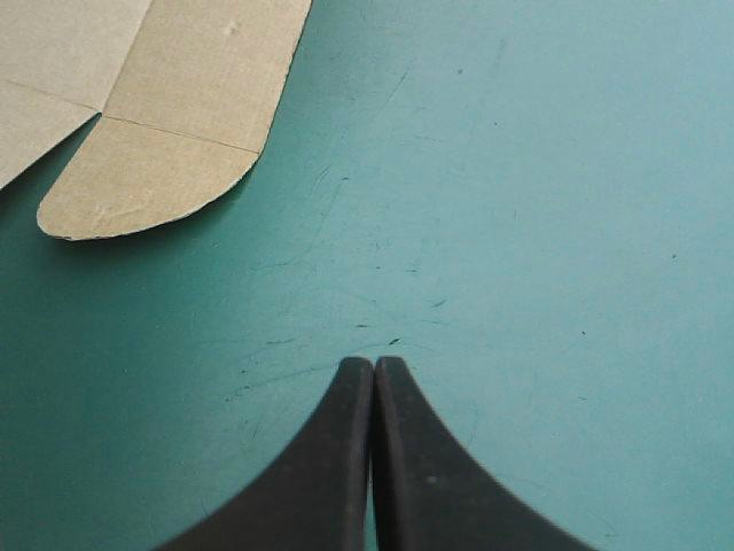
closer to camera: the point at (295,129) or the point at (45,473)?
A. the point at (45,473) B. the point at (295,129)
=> A. the point at (45,473)
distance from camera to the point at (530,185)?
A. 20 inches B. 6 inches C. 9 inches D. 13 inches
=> D. 13 inches
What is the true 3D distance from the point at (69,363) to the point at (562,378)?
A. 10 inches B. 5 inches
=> A. 10 inches
